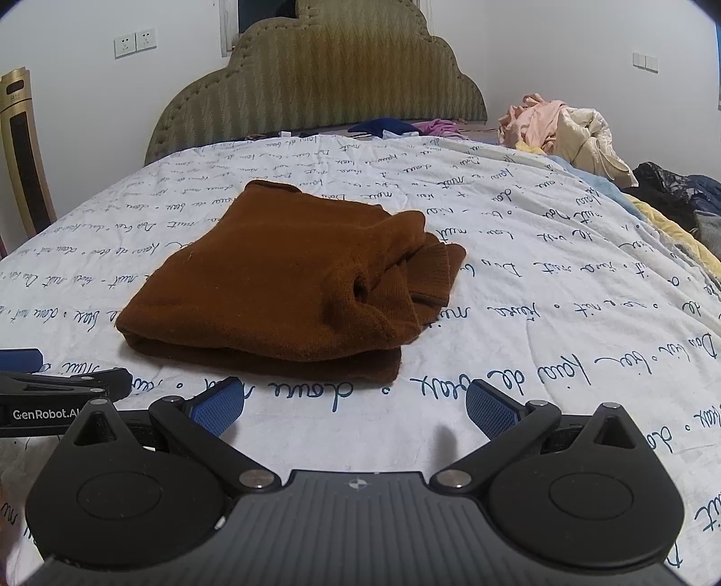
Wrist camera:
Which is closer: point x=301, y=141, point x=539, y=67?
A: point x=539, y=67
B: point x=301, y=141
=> B
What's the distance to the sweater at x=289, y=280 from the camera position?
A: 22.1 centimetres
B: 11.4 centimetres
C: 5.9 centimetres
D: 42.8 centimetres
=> A
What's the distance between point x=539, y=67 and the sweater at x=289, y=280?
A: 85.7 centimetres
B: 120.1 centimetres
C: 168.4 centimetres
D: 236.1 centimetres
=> D
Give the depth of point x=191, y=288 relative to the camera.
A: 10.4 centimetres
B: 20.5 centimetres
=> B
